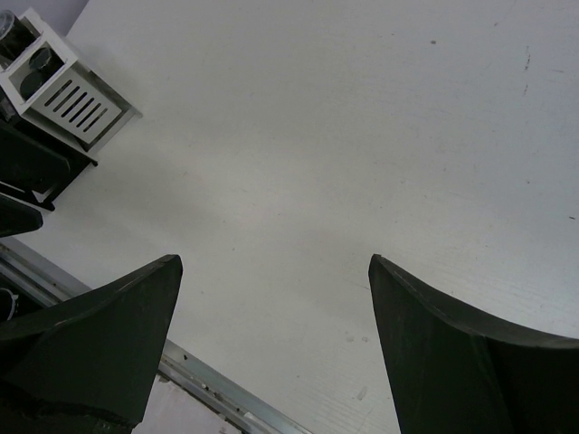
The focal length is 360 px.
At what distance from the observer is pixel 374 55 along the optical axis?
0.47m

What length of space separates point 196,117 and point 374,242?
0.33 m

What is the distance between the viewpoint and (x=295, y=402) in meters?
0.37

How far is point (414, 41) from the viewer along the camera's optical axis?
18.09 inches

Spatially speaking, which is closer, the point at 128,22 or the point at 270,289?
the point at 270,289

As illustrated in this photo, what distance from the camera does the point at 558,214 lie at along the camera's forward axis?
0.35 metres

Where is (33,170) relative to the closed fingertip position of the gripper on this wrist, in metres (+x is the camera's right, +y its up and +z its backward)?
(-0.202, 0.059, -0.135)

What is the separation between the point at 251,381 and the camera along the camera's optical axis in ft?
1.28

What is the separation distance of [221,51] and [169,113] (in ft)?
0.43

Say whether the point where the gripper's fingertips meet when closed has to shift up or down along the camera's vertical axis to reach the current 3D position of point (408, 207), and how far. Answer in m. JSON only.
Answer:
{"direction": "up", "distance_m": 0.033}

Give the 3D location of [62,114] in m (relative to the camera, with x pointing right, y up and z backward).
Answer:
(-0.323, 0.154, -0.499)

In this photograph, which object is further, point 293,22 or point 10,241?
point 10,241

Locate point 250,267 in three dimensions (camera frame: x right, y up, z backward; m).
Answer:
(-0.048, -0.054, -0.432)

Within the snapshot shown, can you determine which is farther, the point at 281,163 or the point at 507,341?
the point at 281,163

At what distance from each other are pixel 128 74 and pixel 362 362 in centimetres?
60.0

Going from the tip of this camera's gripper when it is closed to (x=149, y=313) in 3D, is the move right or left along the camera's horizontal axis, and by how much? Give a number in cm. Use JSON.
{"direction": "left", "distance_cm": 3.9}

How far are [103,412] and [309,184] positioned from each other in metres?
0.37

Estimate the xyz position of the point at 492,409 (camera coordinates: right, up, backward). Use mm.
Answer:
(37, -34, -64)

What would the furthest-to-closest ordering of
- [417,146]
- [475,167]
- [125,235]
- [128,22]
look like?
[128,22] > [125,235] > [417,146] > [475,167]

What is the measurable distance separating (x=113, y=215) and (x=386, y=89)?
1.398 feet

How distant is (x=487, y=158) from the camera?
38.5 centimetres

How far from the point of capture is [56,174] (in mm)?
293

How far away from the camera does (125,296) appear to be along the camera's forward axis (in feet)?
0.32

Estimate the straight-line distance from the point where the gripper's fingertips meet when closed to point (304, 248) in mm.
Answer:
270

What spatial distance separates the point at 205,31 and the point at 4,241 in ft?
1.61

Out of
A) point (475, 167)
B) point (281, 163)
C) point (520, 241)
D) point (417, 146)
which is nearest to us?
point (520, 241)

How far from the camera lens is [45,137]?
0.50 metres
